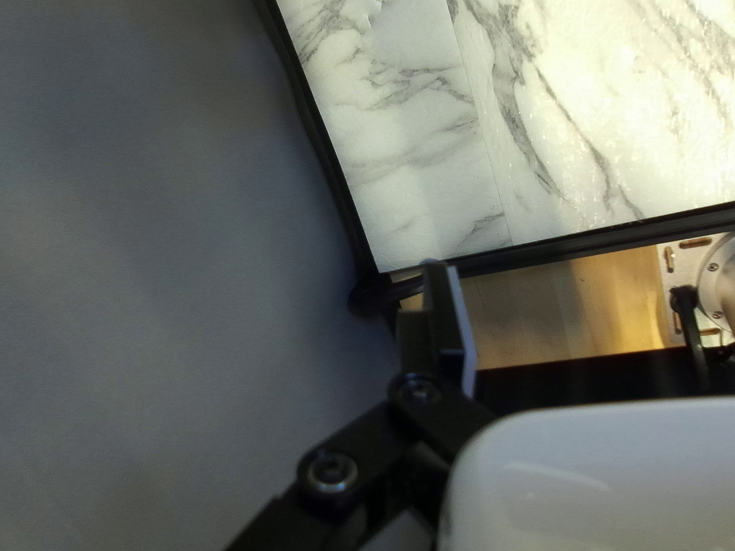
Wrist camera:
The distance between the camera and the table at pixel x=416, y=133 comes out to 56.1 centimetres.
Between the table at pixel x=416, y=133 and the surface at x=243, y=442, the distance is 33.7 centimetres.
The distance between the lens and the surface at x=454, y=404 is 9.7 centimetres.
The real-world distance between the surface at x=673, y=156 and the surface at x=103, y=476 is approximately 52.1 centimetres.
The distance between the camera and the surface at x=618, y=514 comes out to 6.2 centimetres.
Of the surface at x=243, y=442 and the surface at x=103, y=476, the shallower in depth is the surface at x=103, y=476.
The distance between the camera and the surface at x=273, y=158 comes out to 54.2 centimetres.
